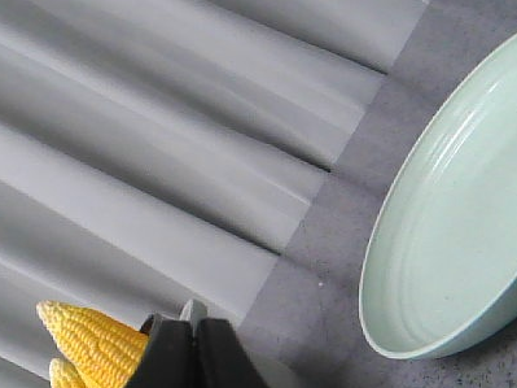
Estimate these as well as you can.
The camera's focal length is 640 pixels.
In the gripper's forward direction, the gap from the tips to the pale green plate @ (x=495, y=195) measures 0.226 m.
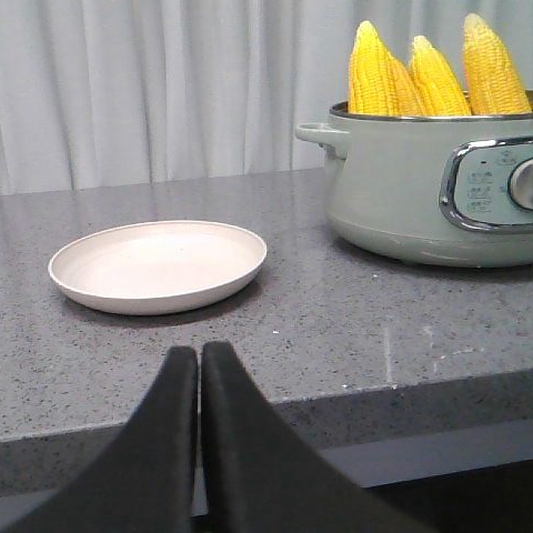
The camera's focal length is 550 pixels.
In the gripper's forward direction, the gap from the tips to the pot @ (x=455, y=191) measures 0.311 m.
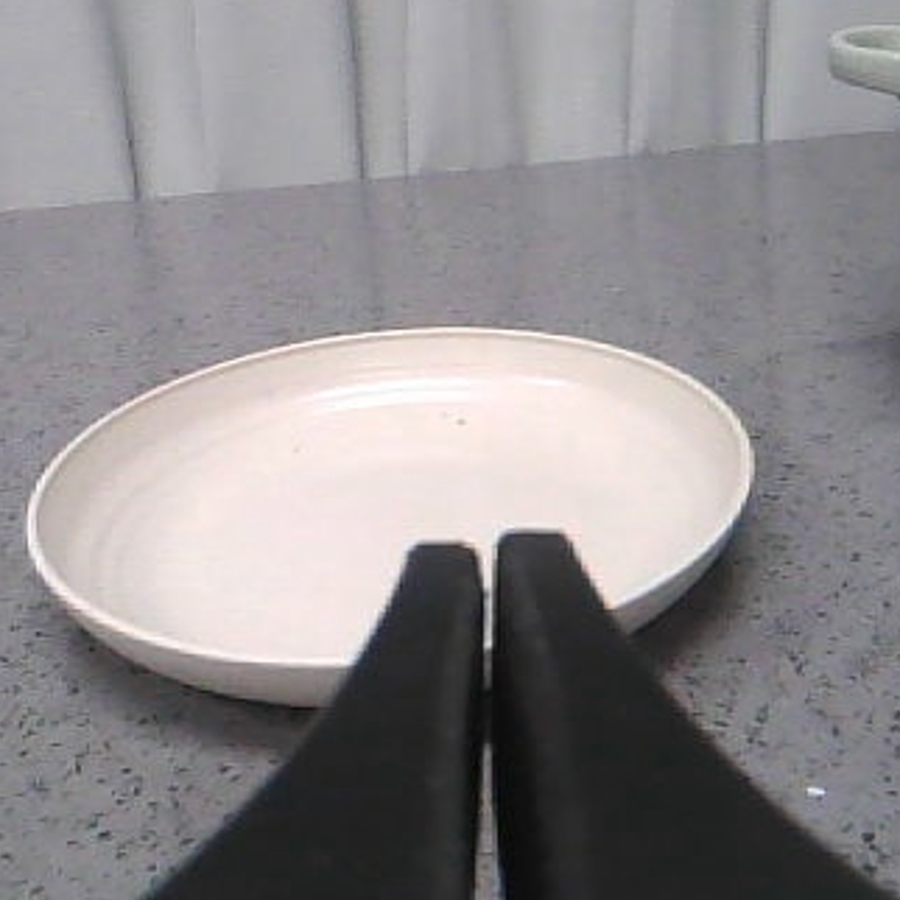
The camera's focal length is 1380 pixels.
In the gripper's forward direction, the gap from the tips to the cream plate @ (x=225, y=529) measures 0.240 m.
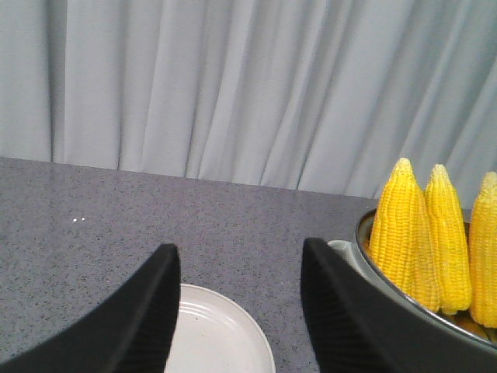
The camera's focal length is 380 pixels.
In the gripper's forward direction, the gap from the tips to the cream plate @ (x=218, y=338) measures 0.228 m.
